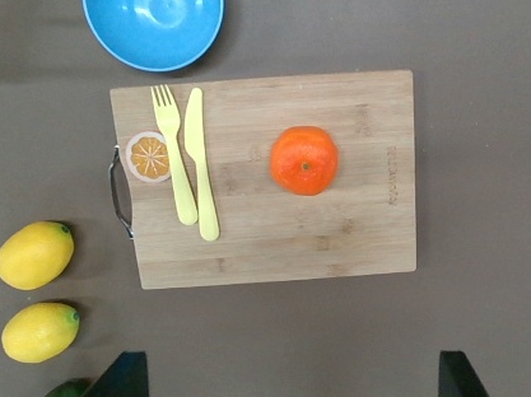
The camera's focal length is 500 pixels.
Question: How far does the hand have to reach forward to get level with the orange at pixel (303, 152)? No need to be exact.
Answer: 13 inches.

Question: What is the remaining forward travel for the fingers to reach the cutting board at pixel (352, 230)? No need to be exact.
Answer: 16 inches.

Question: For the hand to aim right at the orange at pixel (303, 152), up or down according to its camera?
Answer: Up.

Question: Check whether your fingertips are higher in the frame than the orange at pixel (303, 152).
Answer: No.

